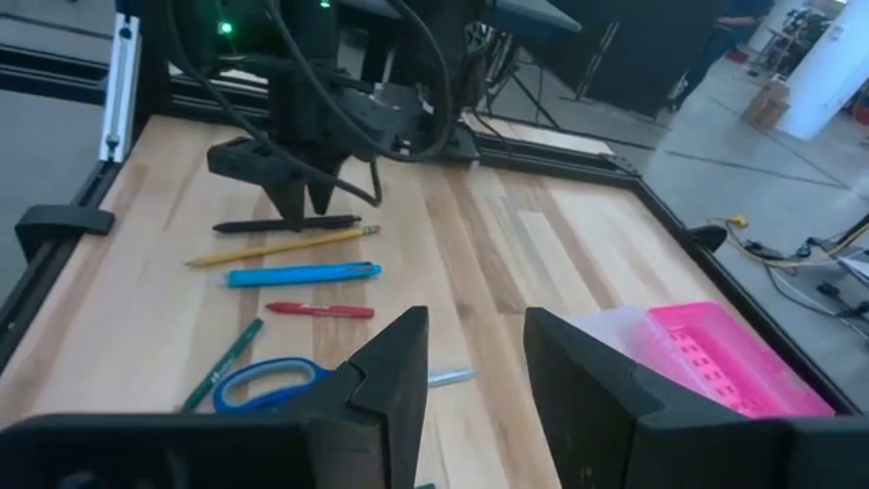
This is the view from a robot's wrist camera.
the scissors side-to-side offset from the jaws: 11.3 cm left
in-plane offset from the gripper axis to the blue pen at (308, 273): 12.4 cm left, 10.2 cm down
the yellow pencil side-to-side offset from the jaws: 8.2 cm left
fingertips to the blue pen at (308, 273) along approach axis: 26.1 cm
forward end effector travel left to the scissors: 17.5 cm
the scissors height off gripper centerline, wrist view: 13.8 cm down
